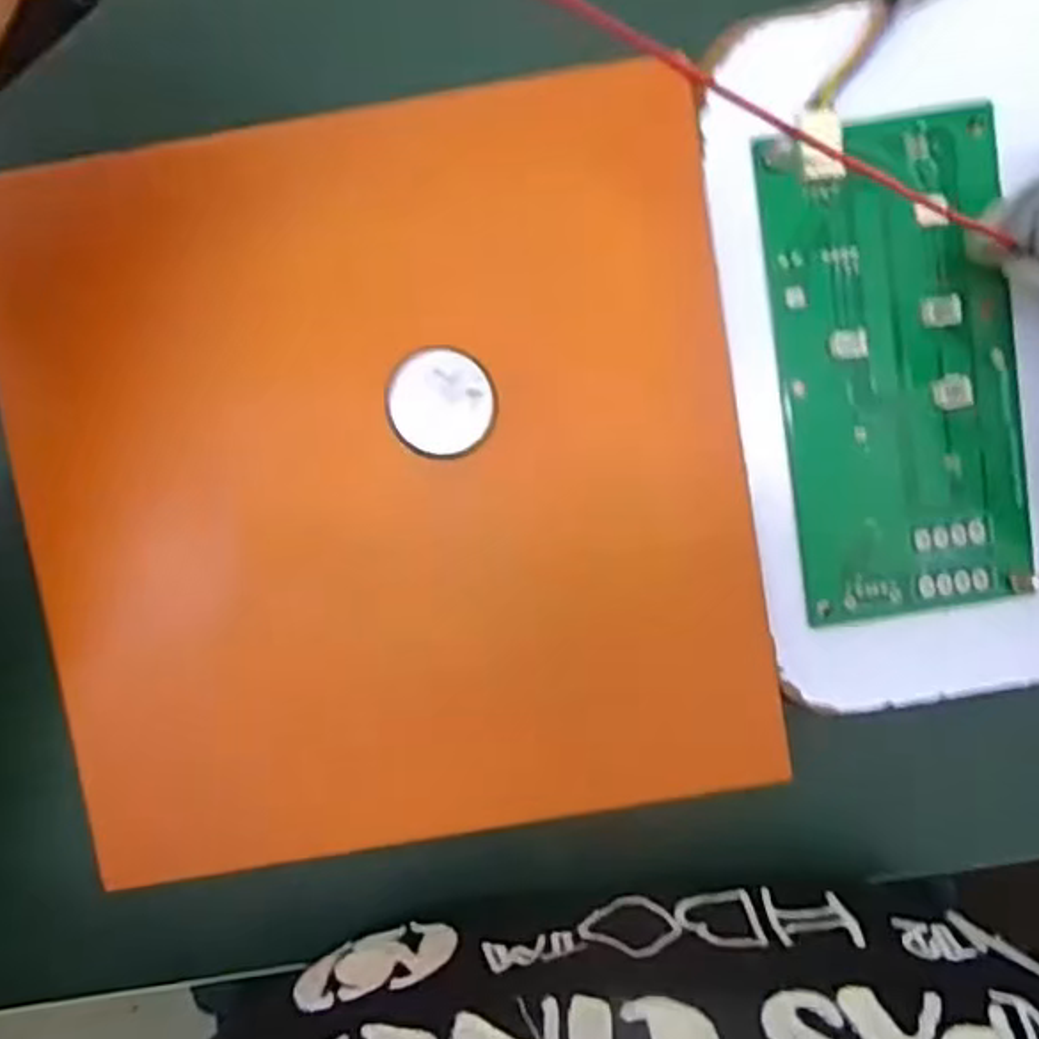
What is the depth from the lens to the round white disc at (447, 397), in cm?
27.9
